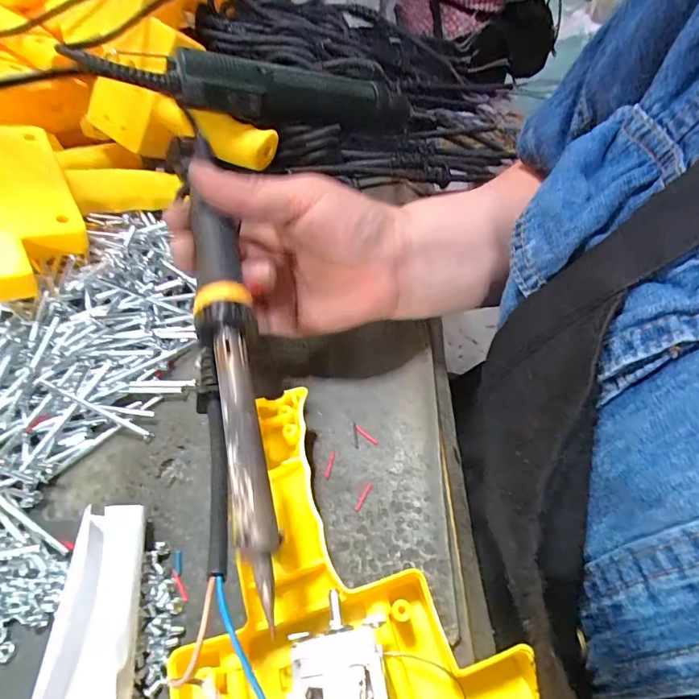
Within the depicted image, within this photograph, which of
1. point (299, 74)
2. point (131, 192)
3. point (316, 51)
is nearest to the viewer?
point (131, 192)

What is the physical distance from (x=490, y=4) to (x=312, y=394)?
1225 millimetres

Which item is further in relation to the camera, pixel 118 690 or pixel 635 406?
pixel 118 690

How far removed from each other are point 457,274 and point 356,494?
134 millimetres

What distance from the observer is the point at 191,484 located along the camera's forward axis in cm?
22.6

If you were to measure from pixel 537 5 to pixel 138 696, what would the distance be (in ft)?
4.908

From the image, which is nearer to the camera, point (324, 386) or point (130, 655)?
point (130, 655)

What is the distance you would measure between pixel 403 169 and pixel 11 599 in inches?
15.72

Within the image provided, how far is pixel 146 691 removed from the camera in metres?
0.177

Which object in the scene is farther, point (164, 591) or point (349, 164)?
point (349, 164)

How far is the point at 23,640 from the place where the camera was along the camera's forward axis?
0.195 meters

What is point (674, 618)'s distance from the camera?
12.0 cm

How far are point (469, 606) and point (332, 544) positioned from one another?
64mm

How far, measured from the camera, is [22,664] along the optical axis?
190 mm

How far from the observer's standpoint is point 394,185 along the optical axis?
409 mm

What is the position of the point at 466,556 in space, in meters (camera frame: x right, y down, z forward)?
(0.055, 0.098, 0.214)

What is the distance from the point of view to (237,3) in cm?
46.0

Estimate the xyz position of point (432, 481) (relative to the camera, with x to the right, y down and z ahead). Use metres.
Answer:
(0.041, 0.066, 0.224)

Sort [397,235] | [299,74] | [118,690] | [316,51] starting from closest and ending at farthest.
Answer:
1. [118,690]
2. [397,235]
3. [299,74]
4. [316,51]

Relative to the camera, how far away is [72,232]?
0.290 m

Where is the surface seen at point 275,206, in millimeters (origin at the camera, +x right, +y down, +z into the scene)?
(-35, -68, 216)

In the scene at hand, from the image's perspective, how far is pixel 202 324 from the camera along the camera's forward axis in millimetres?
176

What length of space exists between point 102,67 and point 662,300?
35.6 cm
